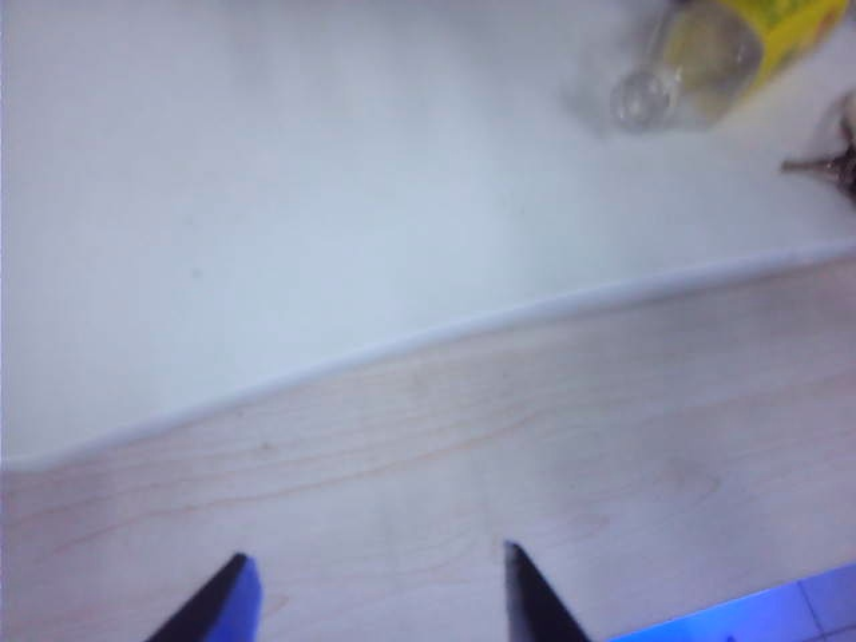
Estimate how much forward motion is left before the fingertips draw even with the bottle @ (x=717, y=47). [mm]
Around 290 mm.
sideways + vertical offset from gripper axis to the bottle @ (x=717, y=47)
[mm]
154 mm to the right, 50 mm up.
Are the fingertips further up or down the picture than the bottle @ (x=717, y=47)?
Down.
